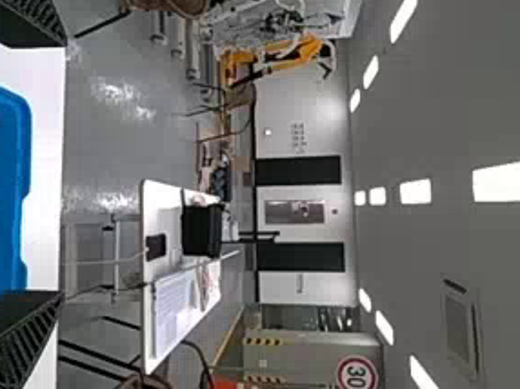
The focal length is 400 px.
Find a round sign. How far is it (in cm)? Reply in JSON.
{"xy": [360, 371], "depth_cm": 473.3}
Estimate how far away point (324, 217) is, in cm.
825.4
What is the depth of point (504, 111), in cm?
289.2
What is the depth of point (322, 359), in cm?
722.0
